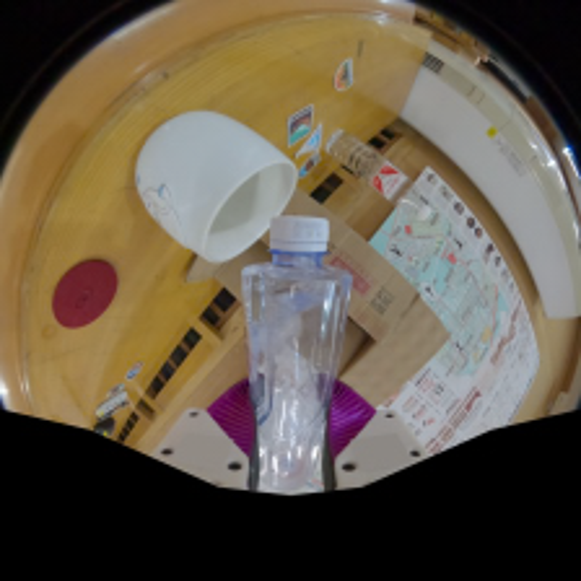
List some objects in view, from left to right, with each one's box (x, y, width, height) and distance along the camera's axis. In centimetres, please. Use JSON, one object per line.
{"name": "sticker", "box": [127, 361, 16, 18], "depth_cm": 37.2}
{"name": "white ceramic cup", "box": [135, 112, 163, 150], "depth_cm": 10.0}
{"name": "sticker", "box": [288, 106, 26, 42], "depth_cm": 25.3}
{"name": "sticker", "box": [296, 124, 26, 34], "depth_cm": 32.1}
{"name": "sticker", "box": [298, 150, 24, 29], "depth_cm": 38.4}
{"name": "clear bottle with label", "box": [327, 130, 83, 72], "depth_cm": 33.8}
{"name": "sticker", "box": [371, 161, 36, 39], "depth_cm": 33.4}

